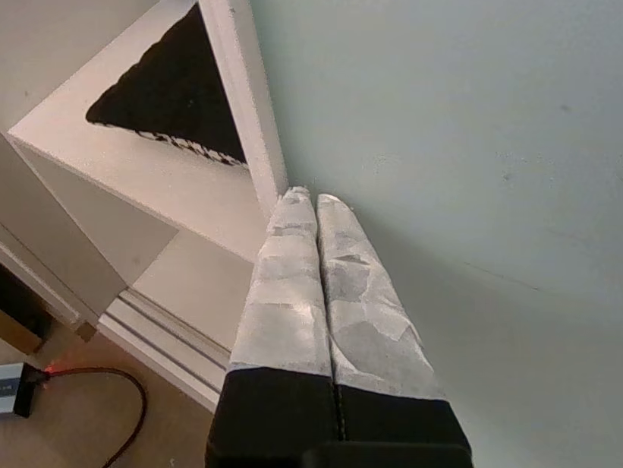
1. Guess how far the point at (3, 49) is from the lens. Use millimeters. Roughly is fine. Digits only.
598
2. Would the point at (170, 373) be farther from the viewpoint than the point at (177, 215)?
yep
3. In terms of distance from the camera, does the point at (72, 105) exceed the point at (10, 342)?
nope
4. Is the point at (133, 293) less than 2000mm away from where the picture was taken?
yep
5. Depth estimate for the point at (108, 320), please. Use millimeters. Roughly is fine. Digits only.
984
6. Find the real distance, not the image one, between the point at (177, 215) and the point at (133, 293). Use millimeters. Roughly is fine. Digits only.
561
